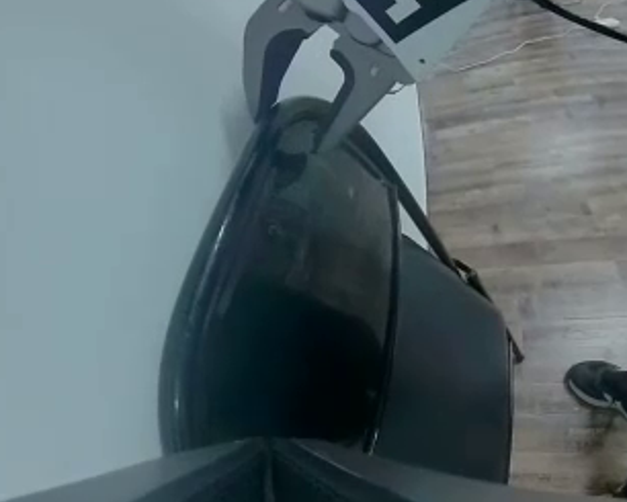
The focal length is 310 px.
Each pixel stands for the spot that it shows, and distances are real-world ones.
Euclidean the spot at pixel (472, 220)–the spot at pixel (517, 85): 0.99 metres.
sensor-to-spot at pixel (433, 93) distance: 1.76 metres.
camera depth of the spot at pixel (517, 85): 1.50 metres.
